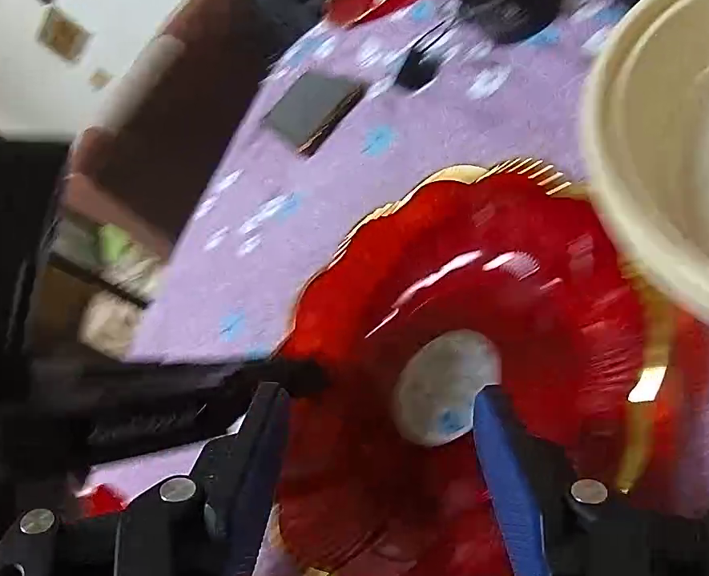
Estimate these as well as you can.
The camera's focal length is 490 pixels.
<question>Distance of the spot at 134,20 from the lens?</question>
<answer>approx. 1.809m</answer>
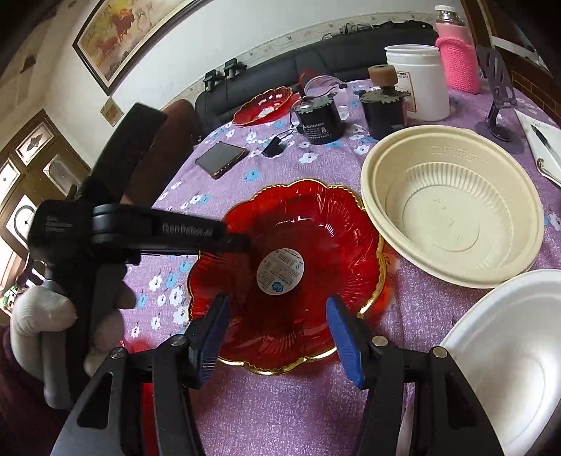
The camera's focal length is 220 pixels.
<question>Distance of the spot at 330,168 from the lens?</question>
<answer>approx. 0.228m</answer>
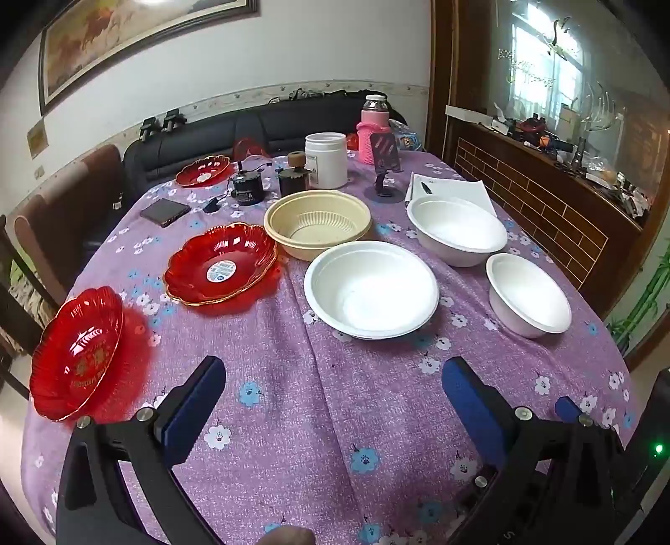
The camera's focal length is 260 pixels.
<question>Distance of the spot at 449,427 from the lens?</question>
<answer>approx. 0.183m</answer>
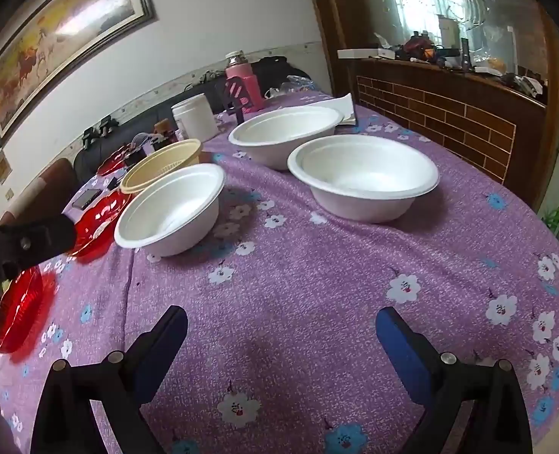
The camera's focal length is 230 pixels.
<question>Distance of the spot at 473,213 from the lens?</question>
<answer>approx. 0.163m</answer>
